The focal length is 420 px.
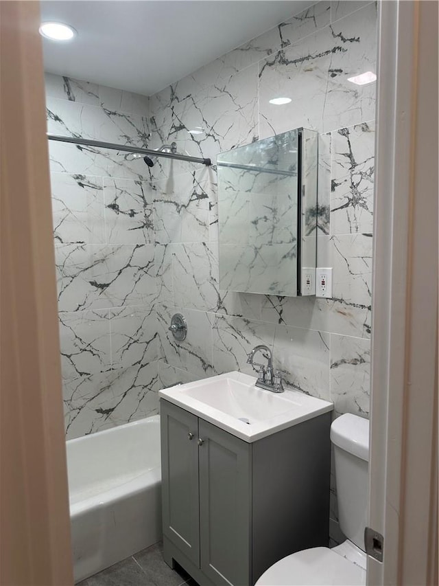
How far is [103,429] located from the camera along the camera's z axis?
2793mm

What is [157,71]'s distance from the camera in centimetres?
246

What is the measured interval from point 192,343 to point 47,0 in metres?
1.89

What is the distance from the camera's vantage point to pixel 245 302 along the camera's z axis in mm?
2240

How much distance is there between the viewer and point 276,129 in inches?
78.4

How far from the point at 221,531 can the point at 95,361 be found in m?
1.41

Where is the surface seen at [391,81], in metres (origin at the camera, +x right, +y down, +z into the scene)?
(0.29, -0.36, 0.70)

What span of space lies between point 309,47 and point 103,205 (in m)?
1.54

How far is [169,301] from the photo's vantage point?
289cm

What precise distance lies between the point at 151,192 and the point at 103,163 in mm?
387

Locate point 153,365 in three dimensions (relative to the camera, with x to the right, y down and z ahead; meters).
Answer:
(-0.48, 0.52, 3.01)

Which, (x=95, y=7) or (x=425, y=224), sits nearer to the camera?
(x=425, y=224)

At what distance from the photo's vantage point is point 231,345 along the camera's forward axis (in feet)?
7.74

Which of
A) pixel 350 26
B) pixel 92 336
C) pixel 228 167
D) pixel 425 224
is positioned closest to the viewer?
pixel 425 224

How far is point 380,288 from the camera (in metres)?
0.74

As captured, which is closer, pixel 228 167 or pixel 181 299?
pixel 228 167

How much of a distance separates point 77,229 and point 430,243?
2.31 meters

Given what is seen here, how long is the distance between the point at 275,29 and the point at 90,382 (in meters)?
2.27

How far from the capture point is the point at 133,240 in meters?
2.85

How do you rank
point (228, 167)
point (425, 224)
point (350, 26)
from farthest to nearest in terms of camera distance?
point (228, 167) → point (350, 26) → point (425, 224)

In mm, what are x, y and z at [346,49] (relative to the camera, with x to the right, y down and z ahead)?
(510, -976, 1665)

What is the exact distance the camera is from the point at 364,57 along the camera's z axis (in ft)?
5.27

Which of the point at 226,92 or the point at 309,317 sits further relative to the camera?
the point at 226,92
